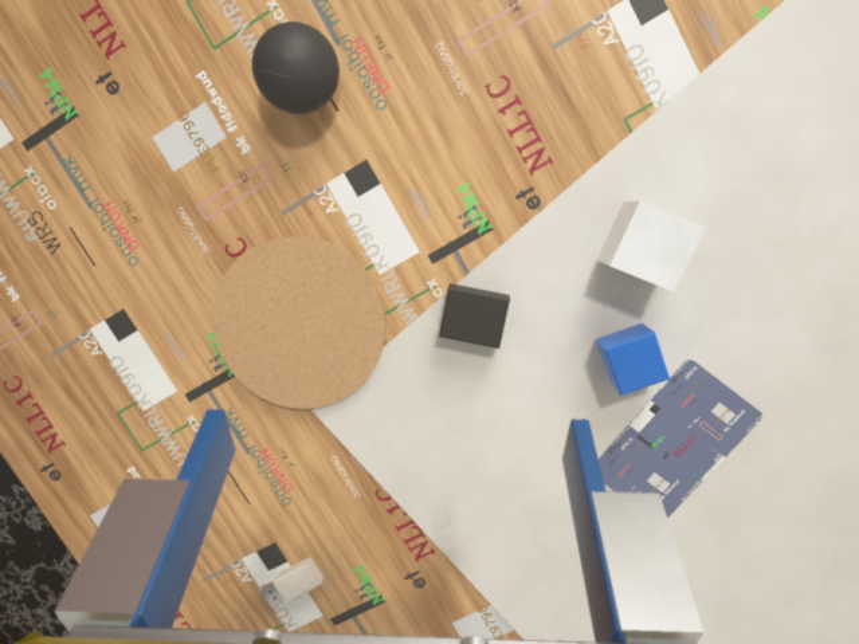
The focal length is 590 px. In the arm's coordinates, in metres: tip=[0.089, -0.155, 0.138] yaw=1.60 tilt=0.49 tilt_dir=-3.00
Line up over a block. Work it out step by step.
Block: at (474, 315)
Going straight down, the gripper lands at: (442, 311)
Offset right in the picture ≈ 0.018 m
Offset up in the picture ≈ 0.001 m
Picture right, in the arm's axes = (cos(yaw), sin(yaw)) = (cos(1.60), sin(1.60)) = (-0.029, 1.000)
Picture up, in the arm's axes = (-sin(yaw), cos(yaw)) = (-1.000, -0.029)
Move = offset right × picture right + offset up × picture up = 0.018 × (-0.029, 1.000) + 0.001 × (-1.000, -0.029) = (-0.002, 0.018) m
Goal = tip + move = (0.089, -0.155) + (-0.002, 0.018) = (0.087, -0.137) m
Distance to move = √((-0.002)² + 0.018²) = 0.018 m
Lined up before moving (within 0.02 m)? 0.018 < 0.02, so yes
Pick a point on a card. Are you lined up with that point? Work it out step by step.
Card: at (678, 438)
Going straight down, the gripper lands at: (442, 311)
Offset right in the picture ≈ 0.135 m
Offset up in the picture ≈ -0.067 m
Picture right, in the arm's axes = (cos(yaw), sin(yaw)) = (cos(1.60), sin(1.60)) = (-0.029, 1.000)
Picture up, in the arm's axes = (-sin(yaw), cos(yaw)) = (-1.000, -0.029)
Move = offset right × picture right + offset up × picture up = 0.135 × (-0.029, 1.000) + (-0.067) × (-1.000, -0.029) = (0.063, 0.137) m
Goal = tip + move = (0.089, -0.155) + (0.063, 0.137) = (0.152, -0.018) m
Distance to move = √(0.063² + 0.137²) = 0.151 m
Lined up (within 0.02 m)? 0.151 ≥ 0.02, so no
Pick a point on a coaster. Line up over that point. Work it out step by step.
Coaster: at (299, 322)
Going straight down, the gripper lands at: (442, 311)
Offset right in the picture ≈ -0.080 m
Offset up in the picture ≈ -0.008 m
Picture right, in the arm's axes = (cos(yaw), sin(yaw)) = (cos(1.60), sin(1.60)) = (-0.029, 1.000)
Picture up, in the arm's axes = (-sin(yaw), cos(yaw)) = (-1.000, -0.029)
Move = offset right × picture right + offset up × picture up = -0.080 × (-0.029, 1.000) + (-0.008) × (-1.000, -0.029) = (0.010, -0.080) m
Goal = tip + move = (0.089, -0.155) + (0.010, -0.080) = (0.099, -0.235) m
Distance to move = √(0.010² + (-0.080)²) = 0.081 m
Lined up before moving (within 0.02 m)? 0.081 ≥ 0.02, so no
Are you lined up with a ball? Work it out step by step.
Ball: at (295, 67)
Going straight down, the gripper lands at: (442, 311)
Offset right in the picture ≈ -0.069 m
Offset up in the picture ≈ 0.120 m
Picture right, in the arm's axes = (cos(yaw), sin(yaw)) = (cos(1.60), sin(1.60)) = (-0.029, 1.000)
Picture up, in the arm's axes = (-sin(yaw), cos(yaw)) = (-1.000, -0.029)
Move = offset right × picture right + offset up × picture up = -0.069 × (-0.029, 1.000) + 0.120 × (-1.000, -0.029) = (-0.118, -0.072) m
Goal = tip + move = (0.089, -0.155) + (-0.118, -0.072) = (-0.029, -0.227) m
Distance to move = √((-0.118)² + (-0.072)²) = 0.138 m
Lined up (within 0.02 m)? 0.138 ≥ 0.02, so no
